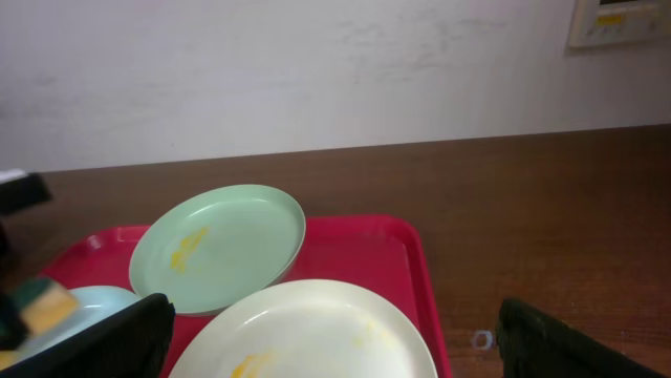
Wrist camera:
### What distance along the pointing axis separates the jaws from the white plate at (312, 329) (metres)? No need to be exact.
Roughly 0.14 m ahead of the tips.

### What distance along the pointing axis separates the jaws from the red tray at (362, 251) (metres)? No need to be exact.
Roughly 0.24 m ahead of the tips.

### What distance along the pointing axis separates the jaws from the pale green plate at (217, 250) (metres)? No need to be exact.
Roughly 0.25 m ahead of the tips.

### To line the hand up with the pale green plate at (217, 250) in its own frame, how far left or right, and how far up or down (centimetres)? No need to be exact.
Shift 13 cm to the left and 16 cm down.

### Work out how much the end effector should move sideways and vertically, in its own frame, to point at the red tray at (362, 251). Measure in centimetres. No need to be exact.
Aligning the claw with the red tray at (362, 251) in the end effector's frame takes 3 cm to the right and 15 cm down.

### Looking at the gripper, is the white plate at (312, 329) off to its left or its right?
Pretty sure it's left.

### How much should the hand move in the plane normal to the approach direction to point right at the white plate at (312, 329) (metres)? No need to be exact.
To center the white plate at (312, 329) on the tool axis, the gripper moves 0.02 m to the left and 0.15 m down.

